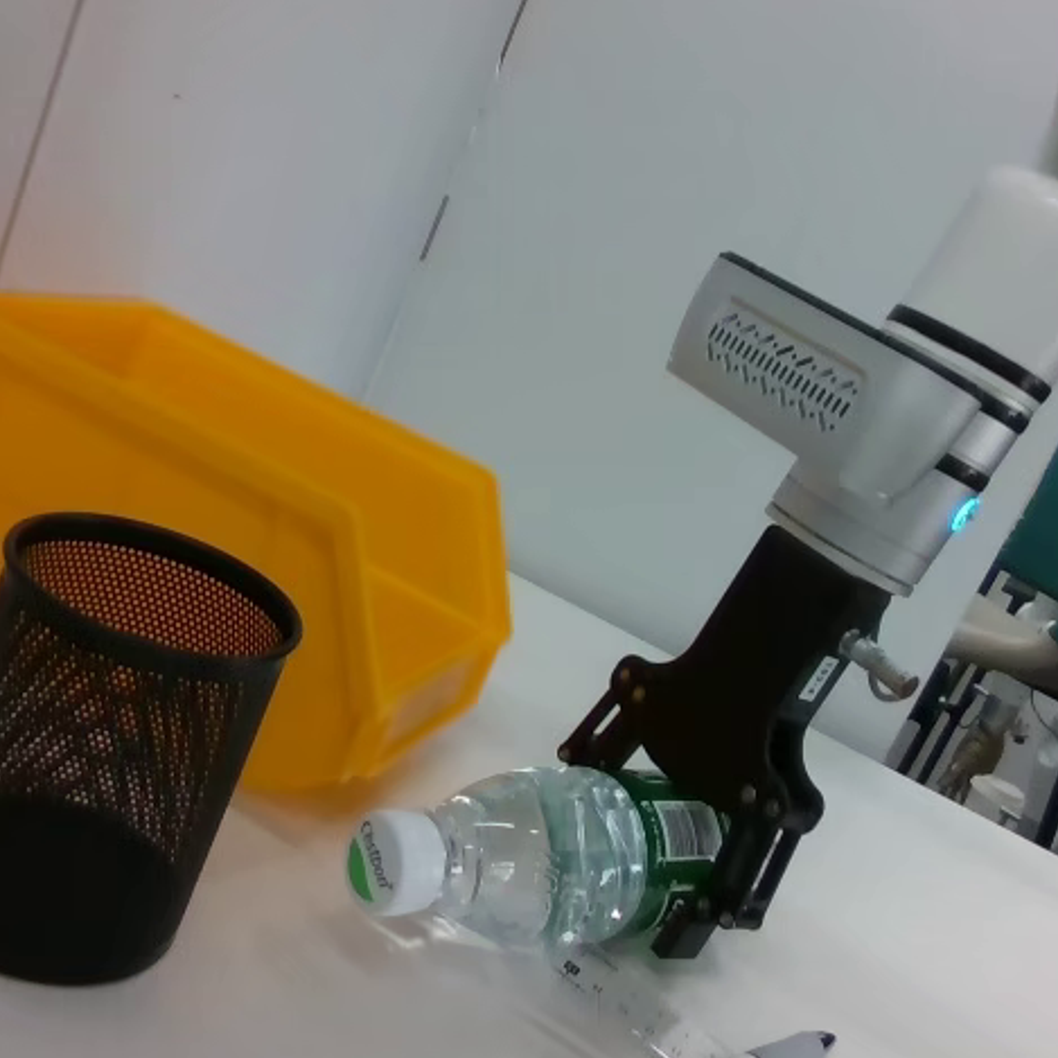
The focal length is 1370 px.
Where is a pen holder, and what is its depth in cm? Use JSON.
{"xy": [95, 747], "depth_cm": 35.0}
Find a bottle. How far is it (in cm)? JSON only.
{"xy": [535, 858], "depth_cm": 44.3}
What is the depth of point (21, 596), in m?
0.343
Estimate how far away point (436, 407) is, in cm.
91.5
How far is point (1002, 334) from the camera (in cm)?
43.3
